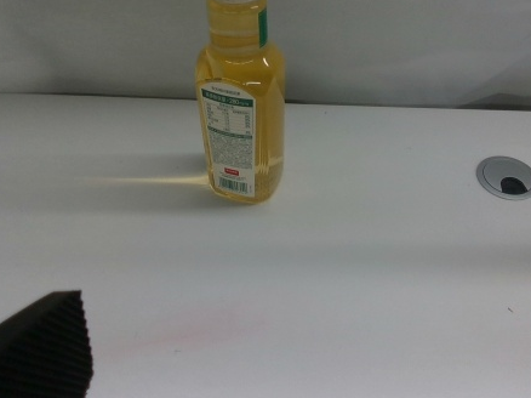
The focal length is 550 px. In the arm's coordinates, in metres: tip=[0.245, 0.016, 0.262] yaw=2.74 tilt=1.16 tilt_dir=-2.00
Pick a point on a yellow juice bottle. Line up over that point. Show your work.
Yellow juice bottle: pixel (239, 95)
Where the gripper would land: below the image
Offset right in the image ≈ -0.040 m
Offset up in the image ≈ 0.260 m
Image right, in the arm's axes = (cos(yaw), sin(yaw)) = (cos(2.74), sin(2.74)) = (-0.920, 0.391)
Image up, in the arm's axes = (-sin(yaw), cos(yaw)) = (-0.391, -0.920)
Move = offset right * image right + offset up * image up = -0.040 * (-0.920, 0.391) + 0.260 * (-0.391, -0.920) = (-0.065, -0.255) m
New position = tip + move = (0.245, 0.016) + (-0.065, -0.255) = (0.180, -0.239) m
Distance to move = sqrt((-0.065)^2 + (-0.255)^2) = 0.263 m
Lined up before the move (within 0.02 m)? 0.263 >= 0.02, so no
